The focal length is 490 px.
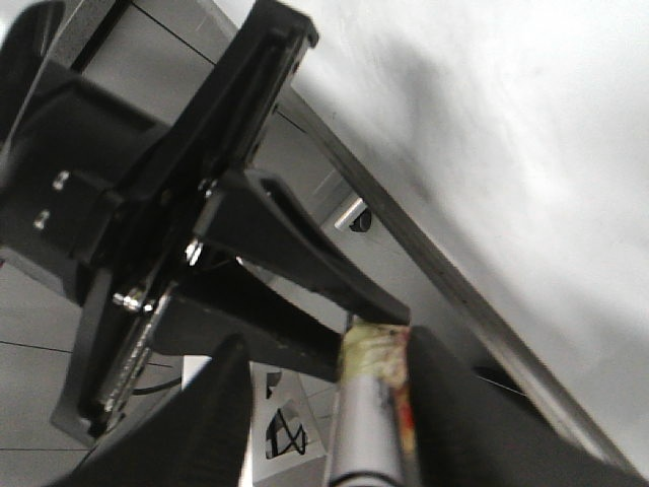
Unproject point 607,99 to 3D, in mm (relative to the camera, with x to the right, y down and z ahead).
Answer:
(79, -38, 141)

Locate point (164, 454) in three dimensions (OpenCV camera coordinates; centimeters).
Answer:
(-2.2, 3.0, 6.8)

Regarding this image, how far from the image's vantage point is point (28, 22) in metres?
0.131

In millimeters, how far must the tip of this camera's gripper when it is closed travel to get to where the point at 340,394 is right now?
7

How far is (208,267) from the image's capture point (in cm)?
17.3

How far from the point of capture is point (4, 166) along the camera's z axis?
0.464ft

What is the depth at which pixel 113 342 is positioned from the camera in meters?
0.164

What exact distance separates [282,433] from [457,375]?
49.6cm

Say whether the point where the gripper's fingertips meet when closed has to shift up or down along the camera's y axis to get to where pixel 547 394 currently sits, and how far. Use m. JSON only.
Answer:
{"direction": "down", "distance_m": 0.034}

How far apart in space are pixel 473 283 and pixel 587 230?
3.08 inches

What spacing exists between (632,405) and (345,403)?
12.0cm

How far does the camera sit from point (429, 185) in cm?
24.6

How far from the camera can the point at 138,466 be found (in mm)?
65

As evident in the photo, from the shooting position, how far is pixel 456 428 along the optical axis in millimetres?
78

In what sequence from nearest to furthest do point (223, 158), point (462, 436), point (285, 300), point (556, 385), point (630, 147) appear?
point (462, 436), point (630, 147), point (223, 158), point (285, 300), point (556, 385)

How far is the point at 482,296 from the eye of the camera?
0.765 feet

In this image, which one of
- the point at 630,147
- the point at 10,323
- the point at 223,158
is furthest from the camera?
the point at 10,323

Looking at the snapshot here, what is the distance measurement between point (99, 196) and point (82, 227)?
0.033 feet

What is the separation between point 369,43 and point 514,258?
130mm

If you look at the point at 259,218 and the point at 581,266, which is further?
the point at 581,266

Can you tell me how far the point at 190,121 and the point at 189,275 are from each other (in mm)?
52

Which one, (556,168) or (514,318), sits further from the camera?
(514,318)

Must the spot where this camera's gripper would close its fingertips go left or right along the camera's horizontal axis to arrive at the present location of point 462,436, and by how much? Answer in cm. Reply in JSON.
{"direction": "right", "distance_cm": 1.9}

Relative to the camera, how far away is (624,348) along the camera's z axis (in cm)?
16.7

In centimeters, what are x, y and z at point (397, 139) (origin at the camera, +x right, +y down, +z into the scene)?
(3.6, -4.9, 26.1)

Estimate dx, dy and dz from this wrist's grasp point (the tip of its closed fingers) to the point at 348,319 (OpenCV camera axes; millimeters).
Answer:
(6, -3, 49)

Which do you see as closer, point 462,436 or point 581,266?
point 462,436
